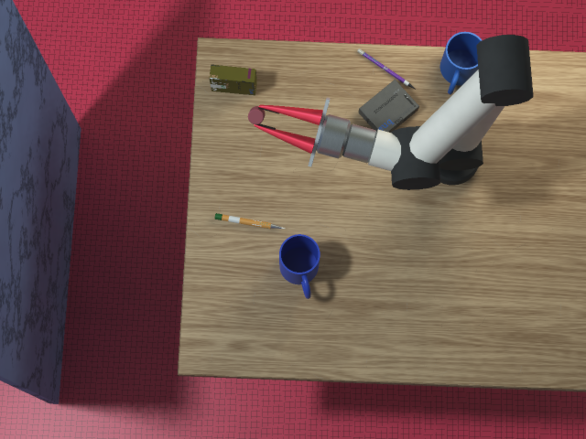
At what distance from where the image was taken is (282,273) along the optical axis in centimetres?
226.7

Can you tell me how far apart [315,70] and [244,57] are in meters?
0.137

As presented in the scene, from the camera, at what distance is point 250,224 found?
229.6 centimetres

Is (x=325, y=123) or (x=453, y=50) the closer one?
(x=325, y=123)

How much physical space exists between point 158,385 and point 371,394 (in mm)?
491

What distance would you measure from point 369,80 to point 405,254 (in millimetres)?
344

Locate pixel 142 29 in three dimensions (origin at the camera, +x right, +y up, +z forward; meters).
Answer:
(-0.372, 0.470, 3.092)

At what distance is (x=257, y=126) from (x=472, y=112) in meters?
0.356

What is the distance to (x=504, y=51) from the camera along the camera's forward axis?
184.1cm

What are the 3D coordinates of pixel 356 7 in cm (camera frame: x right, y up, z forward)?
(15.8, 52.7, 310.8)

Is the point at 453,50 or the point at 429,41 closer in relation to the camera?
the point at 453,50

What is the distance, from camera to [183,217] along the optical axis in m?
2.983

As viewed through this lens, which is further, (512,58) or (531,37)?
(531,37)

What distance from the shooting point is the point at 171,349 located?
2910 mm

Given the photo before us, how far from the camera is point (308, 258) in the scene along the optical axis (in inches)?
90.05

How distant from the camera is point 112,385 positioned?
2.890 m

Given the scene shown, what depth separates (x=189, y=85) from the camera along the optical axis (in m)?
3.059
